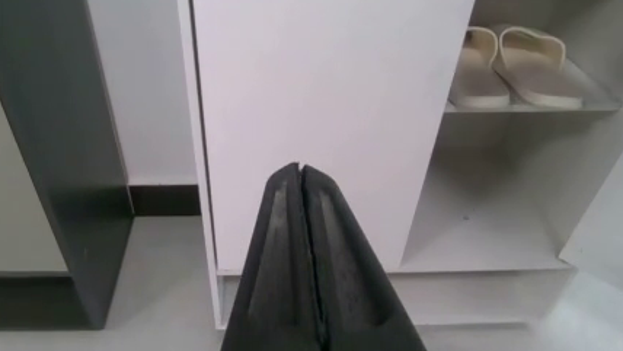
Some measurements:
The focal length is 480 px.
**Question:** What's the z-distance of the spot at pixel <128, 54> from the camera?
**Answer:** Its depth is about 27.1 inches.

**Question:** What's the z-distance of the spot at pixel <517, 155> from the camera?
**Answer:** Its depth is about 31.3 inches.

**Question:** What's the z-distance of the spot at pixel <457, 34> from the camera?
**Answer:** Its depth is about 17.6 inches.

**Question:** What's the z-distance of the spot at pixel <318, 140> from the camera?
**Answer:** Its depth is about 19.8 inches.

**Question:** What's the z-distance of the spot at pixel <268, 26> from the camera?
**Answer:** Its depth is about 16.6 inches.

**Question:** What's the z-distance of the spot at pixel <86, 254> from the camera?
**Answer:** Its depth is about 24.6 inches.

**Question:** What's the distance from my viewpoint to the spot at pixel <22, 258>?
**Answer:** About 22.1 inches.

